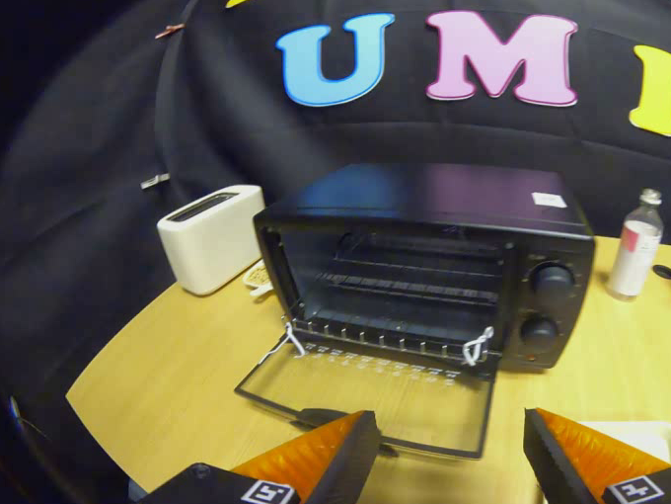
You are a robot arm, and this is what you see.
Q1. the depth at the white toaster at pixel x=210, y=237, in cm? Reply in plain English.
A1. The camera sees the white toaster at pixel x=210, y=237 at a depth of 57.2 centimeters.

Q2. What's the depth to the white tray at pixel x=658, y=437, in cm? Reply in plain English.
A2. Relative to the camera, the white tray at pixel x=658, y=437 sits at a depth of 13.7 centimeters.

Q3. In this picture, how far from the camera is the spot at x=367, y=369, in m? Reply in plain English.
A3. From the viewpoint of this photo, the spot at x=367, y=369 is 0.349 meters away.

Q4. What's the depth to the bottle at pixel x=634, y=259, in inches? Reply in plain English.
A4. The camera is separated from the bottle at pixel x=634, y=259 by 12.5 inches.

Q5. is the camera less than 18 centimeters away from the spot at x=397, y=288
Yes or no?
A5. No

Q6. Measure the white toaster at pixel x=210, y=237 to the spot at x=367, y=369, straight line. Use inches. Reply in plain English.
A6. The 3D distance between the white toaster at pixel x=210, y=237 and the spot at x=367, y=369 comes to 15.6 inches.

